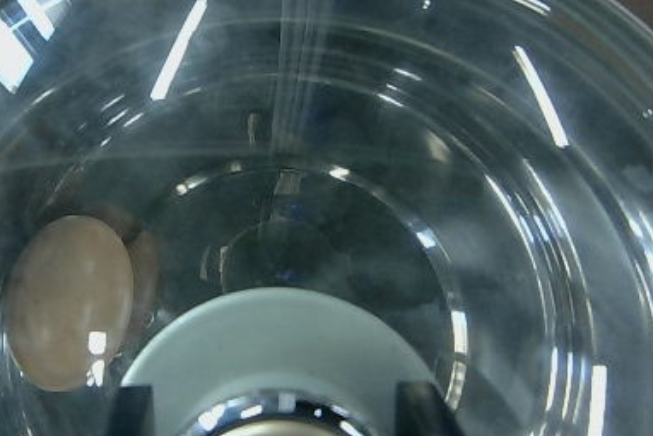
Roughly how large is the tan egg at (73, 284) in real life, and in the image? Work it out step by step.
Physical span ~ 5.4 cm
Opposite edges: (40, 387), (95, 220)
Apparent span = sqrt((95 - 40)**2 + (387 - 220)**2) = 176 px
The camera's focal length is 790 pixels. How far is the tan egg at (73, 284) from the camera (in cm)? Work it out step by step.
Depth = focal length * physical span / apparent span = 790 * 5.4 / 176 = 24.2 cm
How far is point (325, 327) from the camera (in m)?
0.16
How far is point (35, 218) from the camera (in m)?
0.24
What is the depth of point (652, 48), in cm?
18.5
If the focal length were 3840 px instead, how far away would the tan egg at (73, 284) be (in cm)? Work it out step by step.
Depth = focal length * physical span / apparent span = 3840 * 5.4 / 176 = 117.8 cm
